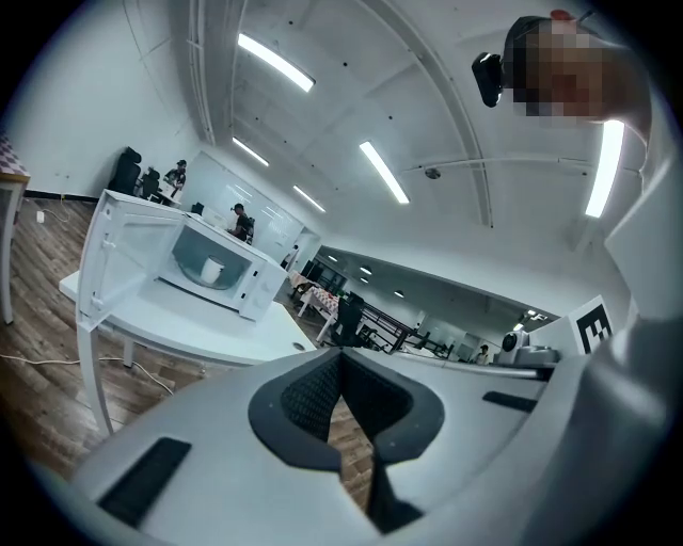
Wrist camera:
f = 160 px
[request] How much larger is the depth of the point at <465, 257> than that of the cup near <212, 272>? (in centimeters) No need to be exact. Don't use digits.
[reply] Two hundred five centimetres.
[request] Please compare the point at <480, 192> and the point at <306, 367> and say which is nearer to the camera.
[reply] The point at <306, 367>.
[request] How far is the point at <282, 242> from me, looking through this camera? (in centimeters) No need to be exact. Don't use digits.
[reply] Five hundred forty-nine centimetres.
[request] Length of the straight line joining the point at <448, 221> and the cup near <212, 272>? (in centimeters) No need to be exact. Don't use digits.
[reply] Three hundred ninety centimetres.
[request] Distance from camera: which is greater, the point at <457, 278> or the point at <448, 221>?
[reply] The point at <448, 221>.
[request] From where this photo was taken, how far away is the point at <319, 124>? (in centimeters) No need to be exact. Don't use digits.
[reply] Two hundred seventy-three centimetres.
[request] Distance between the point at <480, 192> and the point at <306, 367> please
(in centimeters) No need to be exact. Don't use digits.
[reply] Three hundred twenty-three centimetres.
